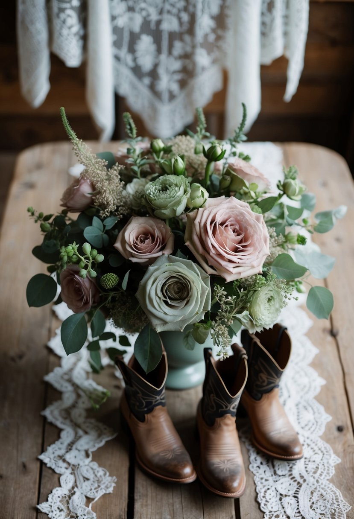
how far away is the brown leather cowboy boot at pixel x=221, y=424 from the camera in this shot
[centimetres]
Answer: 90 cm or so.
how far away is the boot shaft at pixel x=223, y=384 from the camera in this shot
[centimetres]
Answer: 86 cm or so.
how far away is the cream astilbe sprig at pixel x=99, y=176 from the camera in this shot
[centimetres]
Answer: 85 cm or so.
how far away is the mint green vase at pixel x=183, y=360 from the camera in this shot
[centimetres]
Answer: 95 cm or so.
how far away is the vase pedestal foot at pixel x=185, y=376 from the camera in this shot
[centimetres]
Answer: 99 cm or so.
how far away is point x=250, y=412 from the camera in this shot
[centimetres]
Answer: 94 cm or so.
